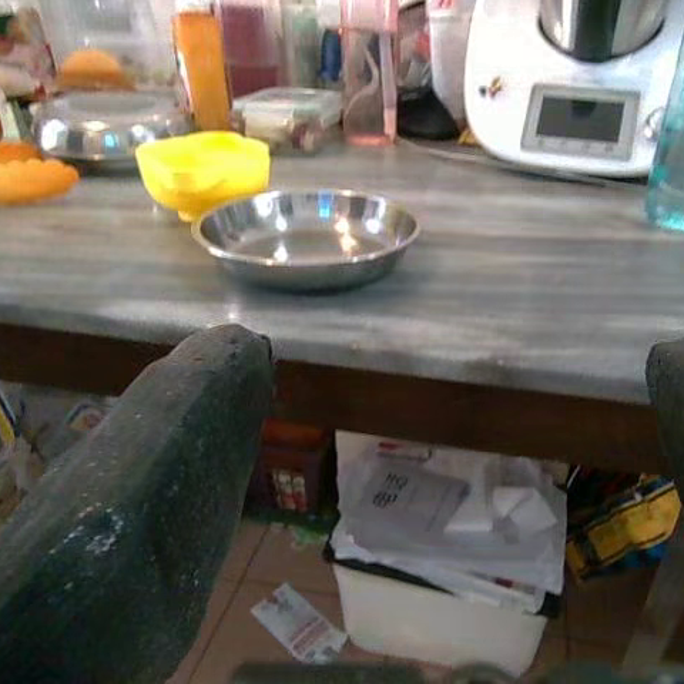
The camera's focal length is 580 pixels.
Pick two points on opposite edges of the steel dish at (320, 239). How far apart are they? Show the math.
Actual span ~ 14.1 cm
Opposite edges: (200, 243), (415, 236)
Apparent span = sqrt((415 - 200)**2 + (243 - 236)**2) = 215 px
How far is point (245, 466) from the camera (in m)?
0.088
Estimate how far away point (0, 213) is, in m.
0.486
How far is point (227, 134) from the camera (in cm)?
52.3
